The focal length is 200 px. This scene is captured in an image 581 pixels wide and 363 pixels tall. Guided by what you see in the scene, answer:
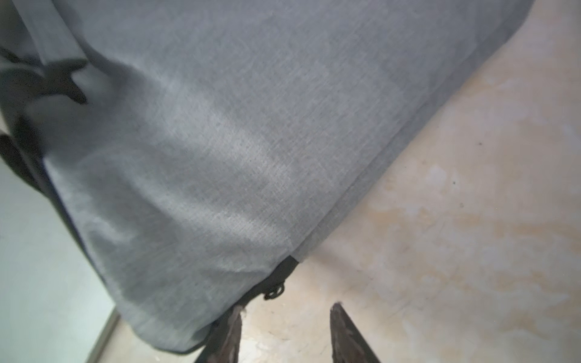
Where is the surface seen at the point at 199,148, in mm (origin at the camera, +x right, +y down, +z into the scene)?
(-48, -21, 112)

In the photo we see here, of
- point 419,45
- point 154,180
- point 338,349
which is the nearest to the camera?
point 338,349

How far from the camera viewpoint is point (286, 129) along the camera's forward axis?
0.373ft

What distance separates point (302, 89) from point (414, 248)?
11.9cm

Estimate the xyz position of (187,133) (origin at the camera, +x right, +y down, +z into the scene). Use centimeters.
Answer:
(-5.5, -2.9, 11.2)

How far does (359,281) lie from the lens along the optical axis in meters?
0.137

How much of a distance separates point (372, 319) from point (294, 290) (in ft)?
0.175

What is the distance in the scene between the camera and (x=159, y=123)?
0.113m

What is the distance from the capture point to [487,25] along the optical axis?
13.6 centimetres

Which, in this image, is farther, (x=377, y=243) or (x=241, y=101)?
(x=377, y=243)

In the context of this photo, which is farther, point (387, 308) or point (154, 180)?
point (387, 308)

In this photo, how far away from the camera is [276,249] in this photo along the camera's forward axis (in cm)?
11.5

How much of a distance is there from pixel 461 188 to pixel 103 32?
246 millimetres

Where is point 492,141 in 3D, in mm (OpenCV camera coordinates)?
(138, -30, 136)

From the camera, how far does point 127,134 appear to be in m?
0.112

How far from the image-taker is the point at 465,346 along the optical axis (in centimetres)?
12.6

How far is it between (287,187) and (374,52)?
9.3 cm

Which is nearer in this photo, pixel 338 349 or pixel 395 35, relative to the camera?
pixel 338 349

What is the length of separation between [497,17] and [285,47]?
0.145 meters

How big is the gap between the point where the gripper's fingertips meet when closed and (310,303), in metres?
0.051

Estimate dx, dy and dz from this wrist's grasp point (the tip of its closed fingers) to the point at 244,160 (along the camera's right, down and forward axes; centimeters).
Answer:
(-2.4, -6.5, 1.7)

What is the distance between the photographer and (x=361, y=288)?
136 mm

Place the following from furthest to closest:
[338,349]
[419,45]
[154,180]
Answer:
[419,45]
[154,180]
[338,349]

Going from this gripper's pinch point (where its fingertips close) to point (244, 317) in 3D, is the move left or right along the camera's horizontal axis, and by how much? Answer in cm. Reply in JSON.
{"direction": "left", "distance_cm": 3.1}

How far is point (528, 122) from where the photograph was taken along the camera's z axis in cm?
13.5

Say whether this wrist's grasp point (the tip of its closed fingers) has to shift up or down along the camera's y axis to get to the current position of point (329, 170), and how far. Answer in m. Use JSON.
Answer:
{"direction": "up", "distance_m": 0.061}

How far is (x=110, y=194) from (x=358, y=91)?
0.471ft
